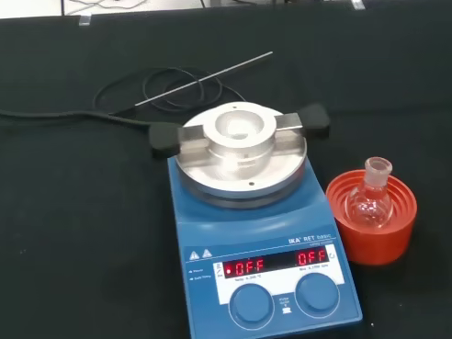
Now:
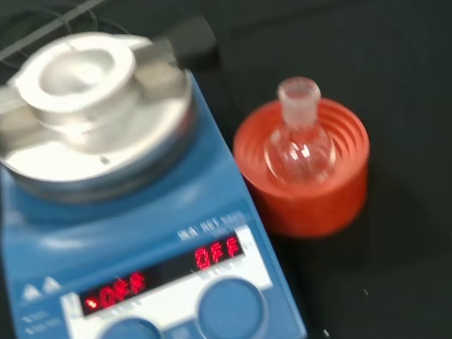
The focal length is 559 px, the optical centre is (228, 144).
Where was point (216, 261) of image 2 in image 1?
[310, 261]
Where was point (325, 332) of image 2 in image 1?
[372, 324]
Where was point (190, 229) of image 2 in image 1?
[296, 238]
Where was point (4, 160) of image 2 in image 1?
[184, 170]
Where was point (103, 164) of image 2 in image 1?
[249, 185]
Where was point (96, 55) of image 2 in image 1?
[249, 116]
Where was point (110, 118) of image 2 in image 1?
[256, 158]
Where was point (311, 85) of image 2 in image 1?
[388, 163]
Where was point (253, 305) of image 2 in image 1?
[331, 292]
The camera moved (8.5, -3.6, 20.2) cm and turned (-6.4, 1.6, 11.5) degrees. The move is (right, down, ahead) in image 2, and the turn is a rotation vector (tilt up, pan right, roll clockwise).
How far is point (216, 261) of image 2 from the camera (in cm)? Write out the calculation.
In image 1: (310, 261)
Lens distortion: small
Without the rotation = (310, 261) rotated by (6.4, -1.6, -11.5) degrees = (308, 180)
Disparity in x = 308 - 216 = 92 px
Pixels from centre = 308 - 228 = 80 px
Depth = (focal length × move right - pixels from centre × move ahead) / disparity = (559 × 8.5 - 80 × 20.2) / 92 = (4751.5 - 1616) / 92 = 3135.5 / 92 = 34.1 cm
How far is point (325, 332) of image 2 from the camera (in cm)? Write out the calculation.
In image 1: (372, 324)
Lens distortion: small
Without the rotation = (372, 324) rotated by (6.4, -1.6, -11.5) degrees = (378, 227)
Disparity in y = 227 - 332 = -105 px
Pixels from centre = 227 - 144 = 83 px
Depth = (focal length × move down - pixels from centre × move ahead) / disparity = (559 × (-3.6) - 83 × 20.2) / (-105) = (-2012.4 - 1676.6) / (-105) = -3689 / (-105) = 35.1 cm
